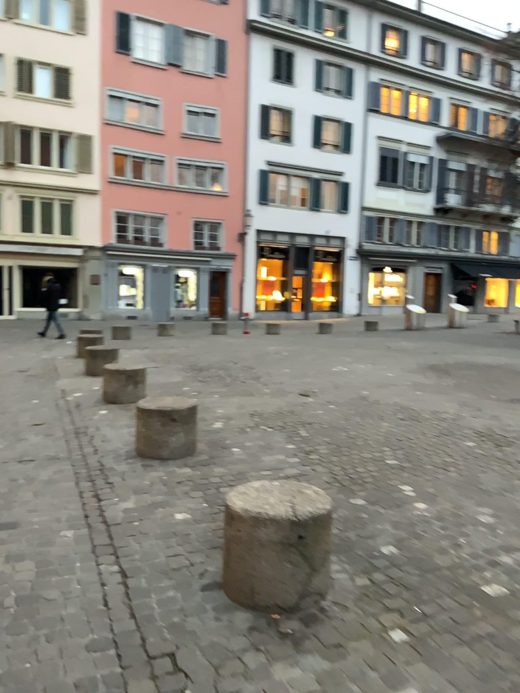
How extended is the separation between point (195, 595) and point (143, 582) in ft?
0.86

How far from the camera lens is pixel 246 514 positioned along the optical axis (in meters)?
2.44

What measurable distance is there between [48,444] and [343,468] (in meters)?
2.24

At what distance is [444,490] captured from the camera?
3805 mm

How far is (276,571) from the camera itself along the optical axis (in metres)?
2.36

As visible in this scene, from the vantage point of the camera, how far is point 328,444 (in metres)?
4.69

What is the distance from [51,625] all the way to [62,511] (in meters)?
1.10

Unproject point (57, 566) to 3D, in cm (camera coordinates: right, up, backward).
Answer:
(-94, -105, -269)

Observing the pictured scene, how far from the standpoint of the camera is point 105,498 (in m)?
3.53

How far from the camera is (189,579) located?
103 inches

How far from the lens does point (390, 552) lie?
2908 millimetres

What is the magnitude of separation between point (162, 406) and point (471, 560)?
8.12ft

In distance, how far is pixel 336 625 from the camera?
228cm

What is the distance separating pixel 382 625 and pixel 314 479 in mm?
1707

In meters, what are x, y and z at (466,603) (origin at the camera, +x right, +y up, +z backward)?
(0.88, -1.13, -2.47)

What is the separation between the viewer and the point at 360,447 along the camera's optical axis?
466 centimetres

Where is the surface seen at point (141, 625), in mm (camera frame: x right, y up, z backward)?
(-464, -1125, -2271)
